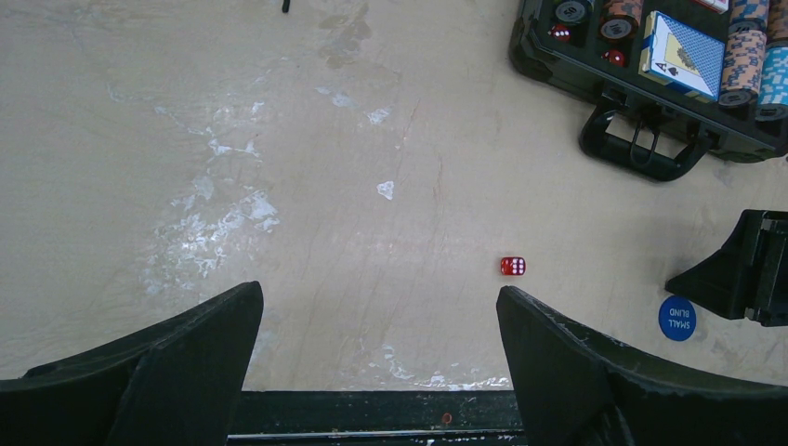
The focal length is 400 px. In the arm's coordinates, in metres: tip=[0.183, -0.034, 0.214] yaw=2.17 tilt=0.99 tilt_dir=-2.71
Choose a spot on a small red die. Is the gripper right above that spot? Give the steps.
Small red die: at (513, 264)
Spot straight below the gripper: (329, 281)
Gap right in the picture ~ 0.172 m
Gap up in the picture ~ 0.017 m
Picture right, in the arm's axes = (cos(yaw), sin(yaw)) = (cos(2.17), sin(2.17)) = (-0.564, 0.826)
Picture up, in the arm's axes = (-sin(yaw), cos(yaw)) = (-0.826, -0.564)
Move = gap right * picture right + gap up * picture up = 0.172 * (-0.564, 0.826) + 0.017 * (-0.826, -0.564) = (-0.111, 0.132) m
Goal = tip + move = (0.183, -0.034) + (-0.111, 0.132) = (0.072, 0.098) m
Length of the move = sqrt((-0.111)**2 + 0.132**2) = 0.172 m
Lined up (within 0.02 m)? 0.172 >= 0.02, so no
